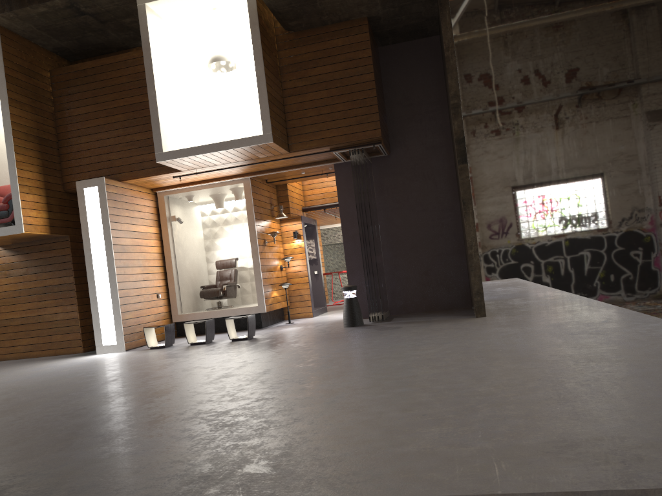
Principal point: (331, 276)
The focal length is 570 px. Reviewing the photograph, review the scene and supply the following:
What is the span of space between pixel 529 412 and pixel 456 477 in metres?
1.03

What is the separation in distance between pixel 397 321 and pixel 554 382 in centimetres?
561

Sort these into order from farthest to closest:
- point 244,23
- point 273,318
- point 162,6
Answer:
1. point 273,318
2. point 244,23
3. point 162,6

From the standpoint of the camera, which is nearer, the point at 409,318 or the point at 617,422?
the point at 617,422

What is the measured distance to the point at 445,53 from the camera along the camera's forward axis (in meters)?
8.46

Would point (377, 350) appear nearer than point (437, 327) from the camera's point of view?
Yes

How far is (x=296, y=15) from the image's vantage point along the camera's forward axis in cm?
910

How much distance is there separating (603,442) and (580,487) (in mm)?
548

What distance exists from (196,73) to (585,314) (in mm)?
8121

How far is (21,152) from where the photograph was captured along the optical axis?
976cm

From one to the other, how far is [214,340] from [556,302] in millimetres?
5916

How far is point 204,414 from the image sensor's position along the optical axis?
418cm

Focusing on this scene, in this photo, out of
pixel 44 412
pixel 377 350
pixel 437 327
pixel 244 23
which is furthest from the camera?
pixel 244 23

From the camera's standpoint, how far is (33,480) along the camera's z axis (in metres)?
3.06

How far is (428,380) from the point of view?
14.6 ft

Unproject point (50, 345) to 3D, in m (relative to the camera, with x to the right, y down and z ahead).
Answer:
(-5.33, 1.31, 10.89)

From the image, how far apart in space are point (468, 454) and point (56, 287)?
10.1 metres

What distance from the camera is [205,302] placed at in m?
13.0

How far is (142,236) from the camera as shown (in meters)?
11.0

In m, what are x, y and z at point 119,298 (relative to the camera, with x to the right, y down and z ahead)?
(-3.71, 0.39, 10.05)

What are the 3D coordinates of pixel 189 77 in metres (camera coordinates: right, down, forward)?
(-2.63, -3.70, 10.61)

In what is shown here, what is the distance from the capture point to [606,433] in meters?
2.72

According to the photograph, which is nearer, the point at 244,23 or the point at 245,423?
the point at 245,423
